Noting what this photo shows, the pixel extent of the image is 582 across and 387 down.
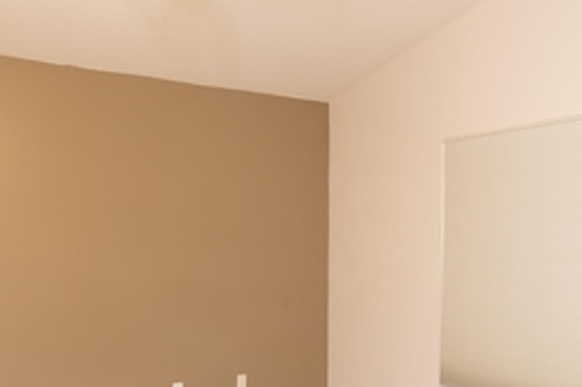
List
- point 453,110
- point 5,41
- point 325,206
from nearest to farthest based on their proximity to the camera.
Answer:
point 5,41 < point 453,110 < point 325,206

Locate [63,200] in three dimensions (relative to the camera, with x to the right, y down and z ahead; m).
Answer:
(-1.41, 0.04, 3.77)

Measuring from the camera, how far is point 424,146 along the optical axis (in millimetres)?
4333

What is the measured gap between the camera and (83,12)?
11.1ft

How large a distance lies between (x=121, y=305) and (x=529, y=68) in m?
2.73

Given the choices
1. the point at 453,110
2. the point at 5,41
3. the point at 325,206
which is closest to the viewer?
the point at 5,41

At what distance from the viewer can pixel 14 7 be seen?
3.21m

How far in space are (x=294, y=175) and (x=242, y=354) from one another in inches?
54.3

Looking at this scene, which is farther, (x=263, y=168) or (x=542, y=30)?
(x=263, y=168)

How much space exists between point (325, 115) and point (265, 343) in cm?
180

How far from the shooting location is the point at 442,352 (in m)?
4.12

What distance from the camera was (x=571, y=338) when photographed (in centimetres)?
353

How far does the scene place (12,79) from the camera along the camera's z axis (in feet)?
11.9

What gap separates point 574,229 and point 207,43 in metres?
2.27

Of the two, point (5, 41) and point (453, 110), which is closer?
point (5, 41)

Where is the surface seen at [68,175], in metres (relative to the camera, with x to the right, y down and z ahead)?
(-1.39, -0.11, 3.80)

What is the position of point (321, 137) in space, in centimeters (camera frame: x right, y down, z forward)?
(19, -40, 503)

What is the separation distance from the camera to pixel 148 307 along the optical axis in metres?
4.07

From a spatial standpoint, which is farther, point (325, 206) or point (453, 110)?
point (325, 206)

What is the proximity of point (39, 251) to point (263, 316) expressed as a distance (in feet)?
5.60

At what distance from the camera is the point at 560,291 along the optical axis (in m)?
3.60

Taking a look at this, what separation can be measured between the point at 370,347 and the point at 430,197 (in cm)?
115

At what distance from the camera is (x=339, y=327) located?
15.9 feet
